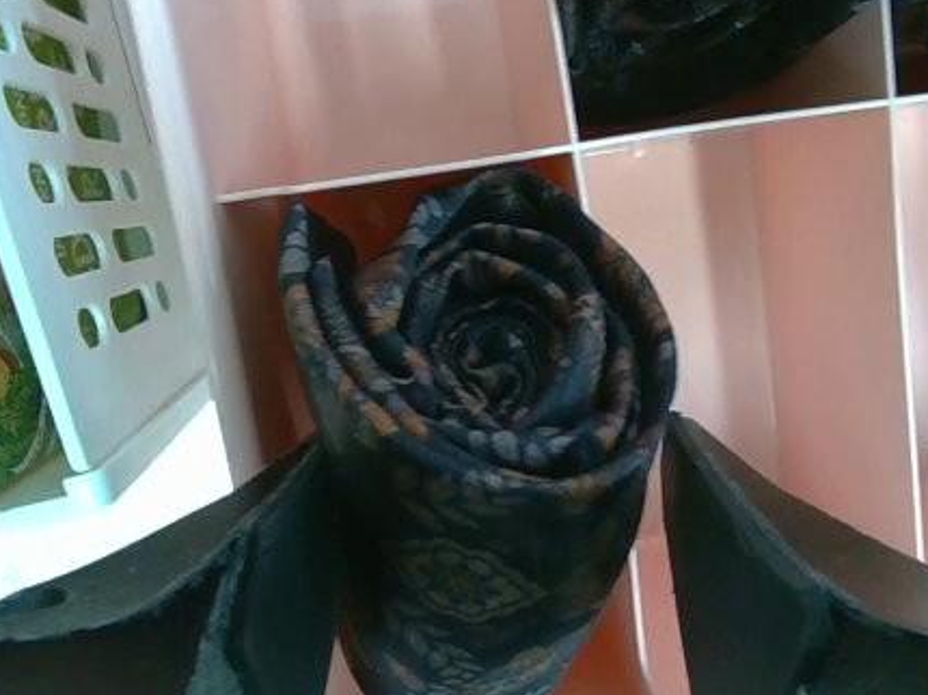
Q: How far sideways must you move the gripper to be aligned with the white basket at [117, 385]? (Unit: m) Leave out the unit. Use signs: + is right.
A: -0.066
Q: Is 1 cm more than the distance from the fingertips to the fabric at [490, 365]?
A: nope
